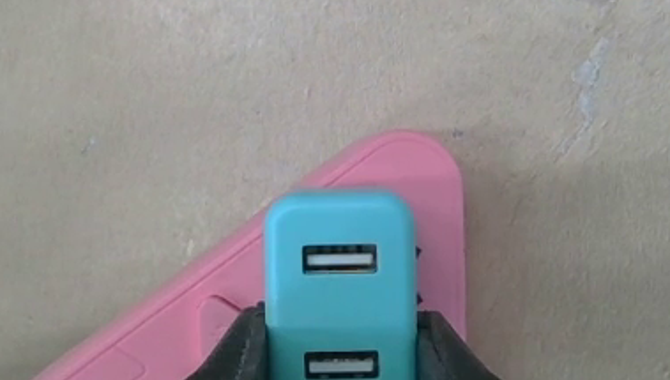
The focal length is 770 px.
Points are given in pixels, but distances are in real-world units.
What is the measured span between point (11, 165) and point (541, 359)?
6.98 inches

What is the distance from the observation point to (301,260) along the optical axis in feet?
0.420

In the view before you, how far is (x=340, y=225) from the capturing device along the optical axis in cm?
12.8

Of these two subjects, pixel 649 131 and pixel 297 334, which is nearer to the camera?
pixel 297 334

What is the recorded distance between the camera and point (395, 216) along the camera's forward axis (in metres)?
0.128

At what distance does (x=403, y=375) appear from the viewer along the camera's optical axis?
0.128 m

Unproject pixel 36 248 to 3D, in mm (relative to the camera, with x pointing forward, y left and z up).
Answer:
(251, 97, -19)

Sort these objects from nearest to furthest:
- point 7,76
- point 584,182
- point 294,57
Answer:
point 584,182 → point 294,57 → point 7,76

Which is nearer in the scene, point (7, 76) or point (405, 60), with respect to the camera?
point (405, 60)

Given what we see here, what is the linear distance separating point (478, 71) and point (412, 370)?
100mm

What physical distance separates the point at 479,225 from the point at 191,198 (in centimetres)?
8.6

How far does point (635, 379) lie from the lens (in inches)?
7.46

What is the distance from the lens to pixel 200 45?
23.0cm

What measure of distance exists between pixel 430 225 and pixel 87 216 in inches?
4.92

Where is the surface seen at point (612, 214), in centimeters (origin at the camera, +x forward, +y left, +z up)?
(19.1, -7.0, -0.6)

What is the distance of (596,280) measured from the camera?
7.58 inches

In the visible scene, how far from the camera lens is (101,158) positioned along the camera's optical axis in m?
0.242

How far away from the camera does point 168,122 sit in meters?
0.234

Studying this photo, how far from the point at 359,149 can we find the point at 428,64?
0.045 meters

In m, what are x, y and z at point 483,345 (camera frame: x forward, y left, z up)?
(0.202, -0.040, -0.041)

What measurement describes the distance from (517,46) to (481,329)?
0.246 feet

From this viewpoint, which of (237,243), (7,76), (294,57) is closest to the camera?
(237,243)
